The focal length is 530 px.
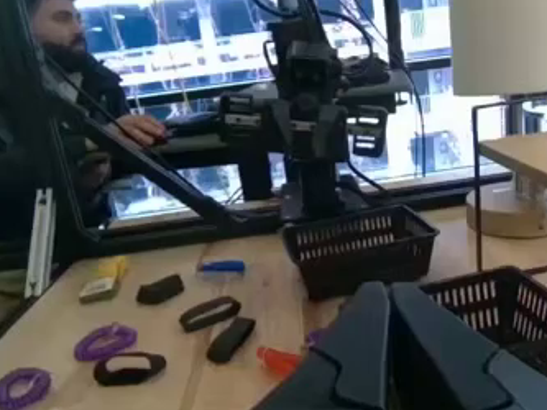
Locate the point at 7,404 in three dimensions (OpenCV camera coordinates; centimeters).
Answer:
(-20.1, 15.3, 43.5)

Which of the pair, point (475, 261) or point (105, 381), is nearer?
point (105, 381)

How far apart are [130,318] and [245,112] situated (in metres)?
0.244

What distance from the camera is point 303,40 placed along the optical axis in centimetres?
61.1

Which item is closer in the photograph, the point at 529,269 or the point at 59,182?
the point at 529,269

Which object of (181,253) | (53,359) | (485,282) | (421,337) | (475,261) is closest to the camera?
(421,337)

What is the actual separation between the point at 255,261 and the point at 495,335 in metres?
0.299

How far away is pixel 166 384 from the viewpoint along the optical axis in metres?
0.429

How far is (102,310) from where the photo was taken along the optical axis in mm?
570

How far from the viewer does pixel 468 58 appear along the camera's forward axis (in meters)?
0.613

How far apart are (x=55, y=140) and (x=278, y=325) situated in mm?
438

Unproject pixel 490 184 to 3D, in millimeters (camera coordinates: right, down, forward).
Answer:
(290, -28, 682)

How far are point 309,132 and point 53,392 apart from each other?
1.106 ft

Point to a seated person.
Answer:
(99, 84)

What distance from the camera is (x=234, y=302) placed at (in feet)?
1.732

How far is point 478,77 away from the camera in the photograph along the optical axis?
0.609m

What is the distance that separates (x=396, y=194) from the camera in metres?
0.774

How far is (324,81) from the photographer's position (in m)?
0.583
